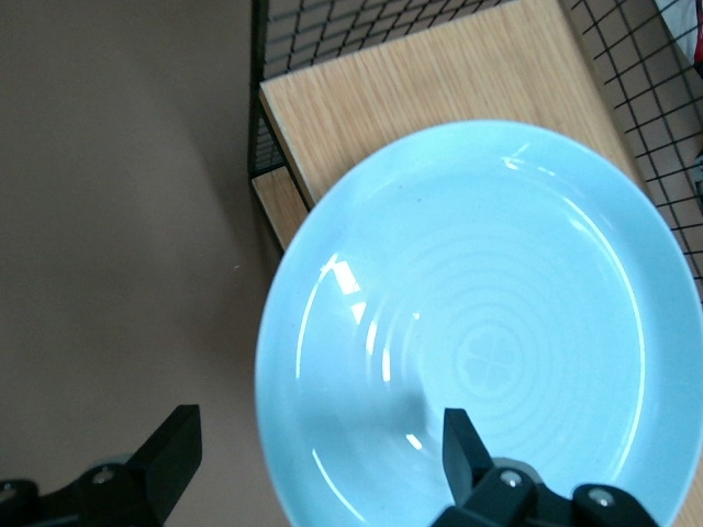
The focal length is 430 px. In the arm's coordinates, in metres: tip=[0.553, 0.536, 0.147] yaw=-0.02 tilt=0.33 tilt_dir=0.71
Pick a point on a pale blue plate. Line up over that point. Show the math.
Pale blue plate: at (487, 271)
Spot straight below the gripper: (326, 419)
Offset right in the image: about 0.061 m
Offset up in the image: about 0.057 m
Image right, in the arm's axes = (cos(yaw), sin(yaw)) = (cos(-0.02), sin(-0.02)) = (1.000, -0.020)
Image up, in the arm's axes = (-sin(yaw), cos(yaw)) = (0.020, 1.000)
Move = offset right * image right + offset up * image up = 0.061 * (1.000, -0.020) + 0.057 * (0.020, 1.000) = (0.062, 0.056) m
Goal = tip + move = (0.553, 0.536) + (0.062, 0.056) = (0.615, 0.592) m
Distance to move = sqrt(0.062^2 + 0.056^2) = 0.084 m
Lined up already (within 0.02 m)? 0.084 >= 0.02, so no
